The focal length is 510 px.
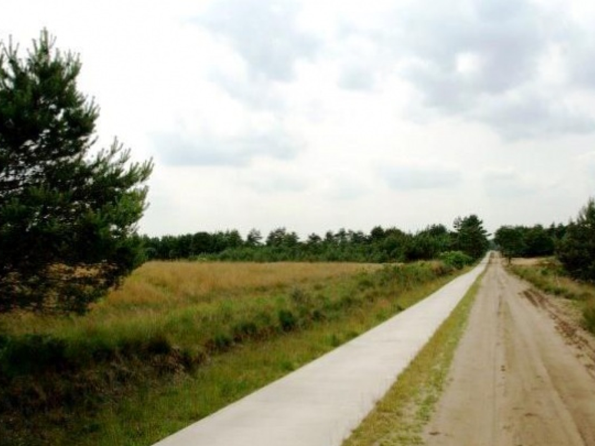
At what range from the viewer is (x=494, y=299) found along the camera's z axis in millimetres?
28237

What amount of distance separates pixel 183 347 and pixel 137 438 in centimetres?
404

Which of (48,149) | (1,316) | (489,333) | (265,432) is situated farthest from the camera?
(489,333)

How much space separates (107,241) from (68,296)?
49.0 inches

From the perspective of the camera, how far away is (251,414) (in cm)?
778

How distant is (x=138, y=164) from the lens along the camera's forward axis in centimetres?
932

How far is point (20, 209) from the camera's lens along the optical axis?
22.8ft

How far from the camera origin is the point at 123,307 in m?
14.8

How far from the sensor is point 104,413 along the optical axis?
806 cm

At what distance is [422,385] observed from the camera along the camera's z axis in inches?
374

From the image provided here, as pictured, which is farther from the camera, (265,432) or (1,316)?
(1,316)

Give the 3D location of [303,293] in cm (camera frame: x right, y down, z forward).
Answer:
(26, 283, 2049)

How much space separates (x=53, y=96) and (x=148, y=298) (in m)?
9.40

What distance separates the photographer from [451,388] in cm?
936

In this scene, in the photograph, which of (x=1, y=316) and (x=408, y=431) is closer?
(x=408, y=431)

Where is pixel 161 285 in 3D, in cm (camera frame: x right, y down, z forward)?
(-535, 247, 2005)

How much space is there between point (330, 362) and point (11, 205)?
24.1 feet

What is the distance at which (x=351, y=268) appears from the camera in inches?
1803

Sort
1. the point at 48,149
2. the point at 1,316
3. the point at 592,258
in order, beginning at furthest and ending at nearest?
the point at 592,258
the point at 1,316
the point at 48,149

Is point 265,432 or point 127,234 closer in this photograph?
point 265,432

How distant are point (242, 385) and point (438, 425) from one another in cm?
389

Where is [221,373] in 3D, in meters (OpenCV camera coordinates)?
(-1.57, 3.11, 10.51)

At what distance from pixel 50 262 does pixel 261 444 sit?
14.4ft
